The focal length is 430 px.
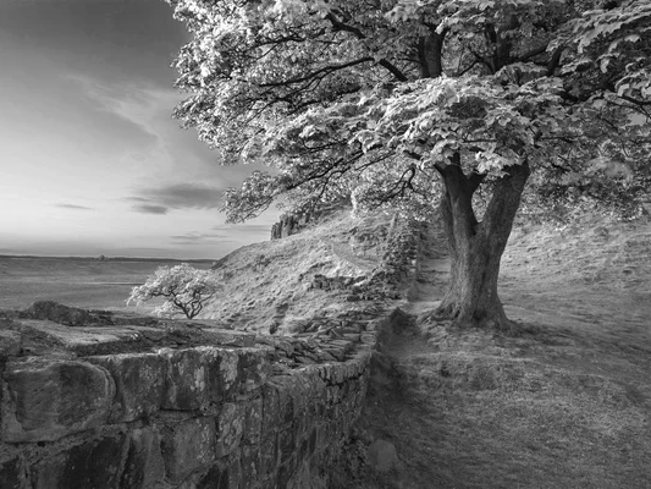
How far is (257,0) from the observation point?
7.96m

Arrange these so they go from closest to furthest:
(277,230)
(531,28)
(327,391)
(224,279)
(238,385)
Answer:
1. (238,385)
2. (327,391)
3. (531,28)
4. (224,279)
5. (277,230)

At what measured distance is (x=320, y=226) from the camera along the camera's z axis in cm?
3138

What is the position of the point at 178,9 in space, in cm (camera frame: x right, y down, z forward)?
(-314, -503, 919)

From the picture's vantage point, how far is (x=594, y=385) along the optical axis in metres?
8.25

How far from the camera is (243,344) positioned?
3.76m

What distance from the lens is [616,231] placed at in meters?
22.4

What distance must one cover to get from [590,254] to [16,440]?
23457mm

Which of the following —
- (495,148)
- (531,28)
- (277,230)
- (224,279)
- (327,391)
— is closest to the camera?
(327,391)

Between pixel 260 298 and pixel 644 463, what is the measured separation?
15682 mm

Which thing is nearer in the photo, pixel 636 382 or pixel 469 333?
pixel 636 382

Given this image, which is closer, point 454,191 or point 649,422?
point 649,422

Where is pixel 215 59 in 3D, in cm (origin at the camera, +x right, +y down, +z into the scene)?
(-212, -355, 827)

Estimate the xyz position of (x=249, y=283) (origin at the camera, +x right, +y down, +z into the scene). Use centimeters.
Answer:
(-411, 208, 2335)

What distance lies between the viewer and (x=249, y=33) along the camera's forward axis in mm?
7745

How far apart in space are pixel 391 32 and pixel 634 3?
391 cm

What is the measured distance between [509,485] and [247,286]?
18497 millimetres

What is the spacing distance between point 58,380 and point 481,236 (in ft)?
34.8

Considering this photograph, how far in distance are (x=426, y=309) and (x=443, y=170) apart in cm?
429

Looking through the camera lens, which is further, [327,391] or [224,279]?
[224,279]

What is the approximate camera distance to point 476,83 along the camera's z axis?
24.2ft

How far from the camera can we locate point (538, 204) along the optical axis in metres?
14.8

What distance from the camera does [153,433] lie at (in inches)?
93.5
